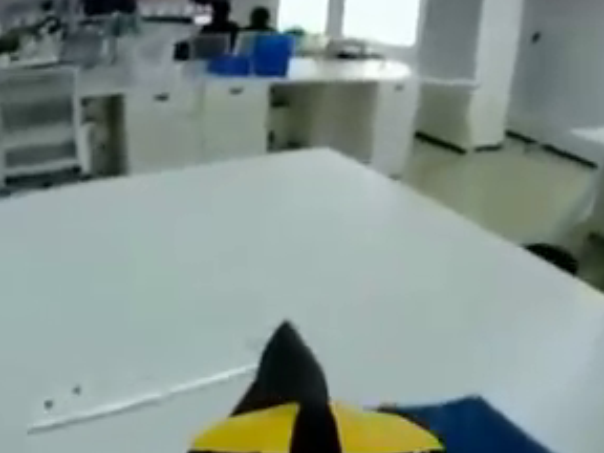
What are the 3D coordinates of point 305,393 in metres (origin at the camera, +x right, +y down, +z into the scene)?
(0.001, 0.049, 0.126)

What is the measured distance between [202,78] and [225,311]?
79.97 inches

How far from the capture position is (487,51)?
3.68 m

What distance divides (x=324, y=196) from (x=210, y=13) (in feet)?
15.15

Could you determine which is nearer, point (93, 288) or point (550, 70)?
point (93, 288)

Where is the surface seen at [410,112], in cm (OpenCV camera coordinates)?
(78.4, -83.2, 310.8)

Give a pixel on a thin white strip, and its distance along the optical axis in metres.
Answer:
(141, 399), 0.374 metres

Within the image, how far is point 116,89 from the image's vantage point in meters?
1.96

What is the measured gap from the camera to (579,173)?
3789 mm

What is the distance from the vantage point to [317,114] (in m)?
3.39

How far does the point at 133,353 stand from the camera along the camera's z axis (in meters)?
0.43

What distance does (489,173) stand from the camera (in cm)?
353.8

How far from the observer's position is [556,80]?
400.3 centimetres

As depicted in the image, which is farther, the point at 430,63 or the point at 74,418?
the point at 430,63

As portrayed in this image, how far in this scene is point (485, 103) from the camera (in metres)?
3.91

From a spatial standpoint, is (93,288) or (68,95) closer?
(93,288)

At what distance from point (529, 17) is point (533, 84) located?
30.30 inches

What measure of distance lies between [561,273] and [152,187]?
744 mm
